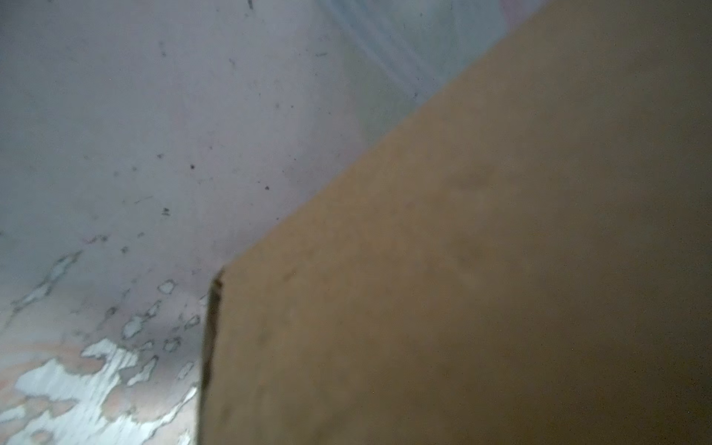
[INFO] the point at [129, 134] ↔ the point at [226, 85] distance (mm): 33
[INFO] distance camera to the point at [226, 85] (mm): 87
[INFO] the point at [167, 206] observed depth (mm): 85
